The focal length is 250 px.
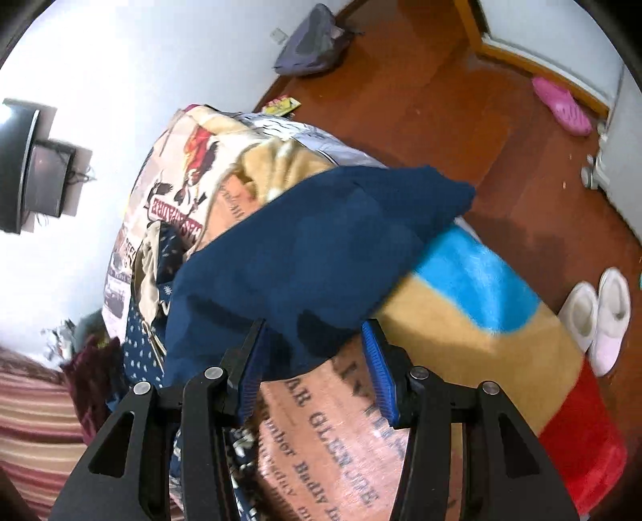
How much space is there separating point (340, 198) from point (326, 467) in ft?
0.489

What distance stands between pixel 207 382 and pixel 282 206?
0.120 m

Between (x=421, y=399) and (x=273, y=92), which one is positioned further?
(x=273, y=92)

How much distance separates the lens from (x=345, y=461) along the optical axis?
0.295 feet

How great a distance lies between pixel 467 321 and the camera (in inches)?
3.79

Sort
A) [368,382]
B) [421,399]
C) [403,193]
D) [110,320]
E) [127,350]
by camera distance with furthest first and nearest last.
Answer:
[110,320] → [127,350] → [403,193] → [368,382] → [421,399]

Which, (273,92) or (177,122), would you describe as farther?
(273,92)

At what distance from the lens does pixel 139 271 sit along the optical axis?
17.42 inches

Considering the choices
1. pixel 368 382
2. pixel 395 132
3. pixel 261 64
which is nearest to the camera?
pixel 368 382

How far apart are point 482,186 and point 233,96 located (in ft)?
4.178

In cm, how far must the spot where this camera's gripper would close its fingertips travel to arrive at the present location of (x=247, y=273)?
5.9

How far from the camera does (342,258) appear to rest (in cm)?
13.0

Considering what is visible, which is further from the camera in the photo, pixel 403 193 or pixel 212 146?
pixel 212 146

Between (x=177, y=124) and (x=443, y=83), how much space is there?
86.5 cm

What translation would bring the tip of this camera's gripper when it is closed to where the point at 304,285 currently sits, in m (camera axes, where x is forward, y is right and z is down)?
(0.007, -0.006, -0.025)

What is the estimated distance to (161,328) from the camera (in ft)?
0.964

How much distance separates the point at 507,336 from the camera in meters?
0.084

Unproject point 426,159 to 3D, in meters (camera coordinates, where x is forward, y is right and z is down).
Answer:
(0.647, 0.344, -0.318)

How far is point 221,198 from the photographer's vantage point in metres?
0.241

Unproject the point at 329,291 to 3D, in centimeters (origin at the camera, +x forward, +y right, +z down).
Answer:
(12.9, 0.8, 1.4)

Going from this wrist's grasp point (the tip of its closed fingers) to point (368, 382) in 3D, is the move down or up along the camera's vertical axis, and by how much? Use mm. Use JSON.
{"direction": "down", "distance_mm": 20}

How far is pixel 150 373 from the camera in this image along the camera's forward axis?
31.8 cm

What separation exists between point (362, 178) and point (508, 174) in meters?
0.628

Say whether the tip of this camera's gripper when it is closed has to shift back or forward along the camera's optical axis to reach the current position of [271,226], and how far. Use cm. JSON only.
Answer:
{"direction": "forward", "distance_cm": 2.9}

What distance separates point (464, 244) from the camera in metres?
0.117

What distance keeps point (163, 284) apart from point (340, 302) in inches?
9.89

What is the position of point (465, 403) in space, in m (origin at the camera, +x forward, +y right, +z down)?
(0.061, 0.050, 0.046)
